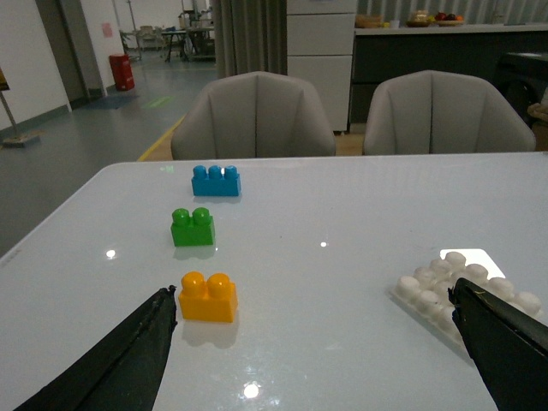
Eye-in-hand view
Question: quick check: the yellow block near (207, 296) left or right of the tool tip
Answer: The answer is left.

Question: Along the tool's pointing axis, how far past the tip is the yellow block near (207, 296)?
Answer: 0.22 metres ahead.

